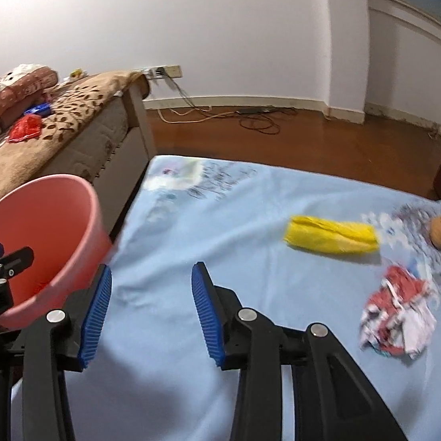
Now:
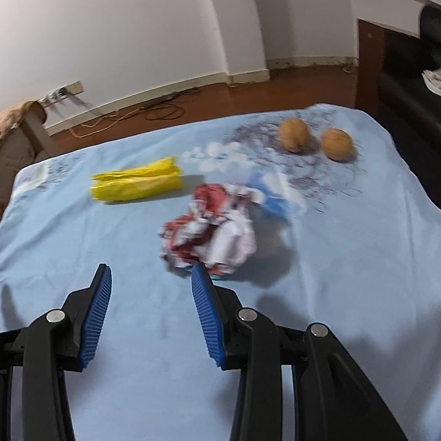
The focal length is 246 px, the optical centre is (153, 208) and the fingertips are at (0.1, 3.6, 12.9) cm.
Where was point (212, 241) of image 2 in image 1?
[404, 327]
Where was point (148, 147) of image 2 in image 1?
[329, 194]
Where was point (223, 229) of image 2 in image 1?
[414, 318]
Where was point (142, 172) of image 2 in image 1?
[349, 232]
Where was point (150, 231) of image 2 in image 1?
[338, 294]
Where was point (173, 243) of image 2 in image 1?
[385, 325]
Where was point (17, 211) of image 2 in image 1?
[162, 213]
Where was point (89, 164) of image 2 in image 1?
[262, 186]
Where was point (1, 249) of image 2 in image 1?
[138, 259]
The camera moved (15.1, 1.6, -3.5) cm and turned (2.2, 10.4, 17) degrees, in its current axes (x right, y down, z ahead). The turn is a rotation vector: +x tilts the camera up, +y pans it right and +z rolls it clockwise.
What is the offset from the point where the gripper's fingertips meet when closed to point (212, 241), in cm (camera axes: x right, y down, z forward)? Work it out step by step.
In image 1: (404, 327)
Lens distortion: too large to triangulate
Depth by eye ≈ 15.9 cm
Right of the camera = (x − centre x) × depth / focal length = (212 − 153) × 15.9 / 246 = 3.8 cm
Down from the camera = (y − centre y) × depth / focal length = (241 − 208) × 15.9 / 246 = 2.1 cm
Offset = (right, down, depth) − fingertips = (3.8, 2.1, 15.9) − (0.1, 3.6, 12.9) = (3.7, -1.5, 3.0) cm
Is that point where the fingertips would close? no
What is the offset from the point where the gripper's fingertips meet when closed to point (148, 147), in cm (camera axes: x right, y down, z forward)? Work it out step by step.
In image 1: (329, 194)
Lens distortion: too large to triangulate
Depth by eye ≈ 29.6 cm
Right of the camera ≈ -0.6 cm
Down from the camera ≈ -7.5 cm
Offset = (right, down, depth) − fingertips = (-0.6, -7.5, 29.6) − (0.1, 3.6, 12.9) = (-0.7, -11.1, 16.7) cm
Is that point where the fingertips would close? no
